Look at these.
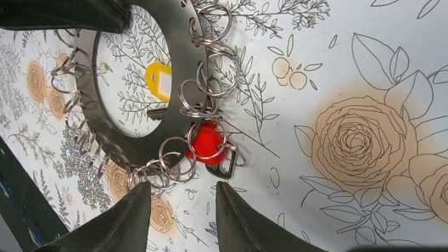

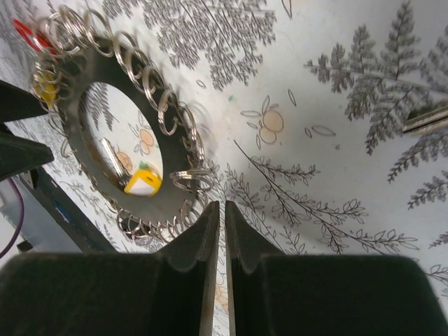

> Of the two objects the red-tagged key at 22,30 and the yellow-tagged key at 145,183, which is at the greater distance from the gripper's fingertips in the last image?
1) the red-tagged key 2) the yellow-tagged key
1
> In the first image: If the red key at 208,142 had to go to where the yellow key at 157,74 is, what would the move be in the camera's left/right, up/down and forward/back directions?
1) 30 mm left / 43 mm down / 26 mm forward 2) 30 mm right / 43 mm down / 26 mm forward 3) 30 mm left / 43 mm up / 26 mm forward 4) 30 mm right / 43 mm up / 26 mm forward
3
